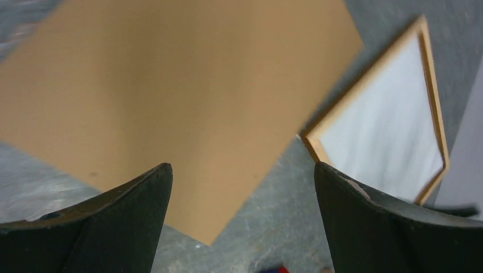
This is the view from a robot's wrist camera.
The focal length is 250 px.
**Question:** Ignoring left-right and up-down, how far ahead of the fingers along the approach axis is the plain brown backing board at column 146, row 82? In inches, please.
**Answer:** 5.3 in

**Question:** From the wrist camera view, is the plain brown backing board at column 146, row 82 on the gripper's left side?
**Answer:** Yep

